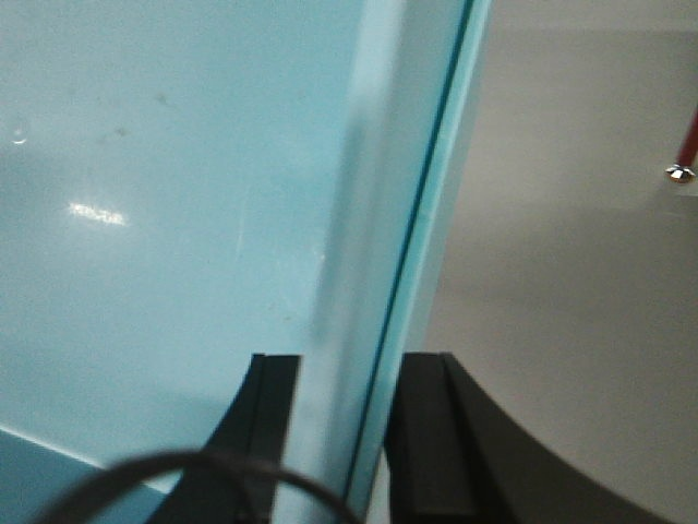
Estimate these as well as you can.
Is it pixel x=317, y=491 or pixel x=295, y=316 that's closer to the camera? pixel x=317, y=491
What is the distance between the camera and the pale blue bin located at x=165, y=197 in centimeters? 19.1
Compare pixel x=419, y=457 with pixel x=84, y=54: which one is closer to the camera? pixel x=419, y=457
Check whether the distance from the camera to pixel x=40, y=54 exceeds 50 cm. No.
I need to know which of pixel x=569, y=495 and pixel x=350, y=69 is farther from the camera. pixel x=350, y=69
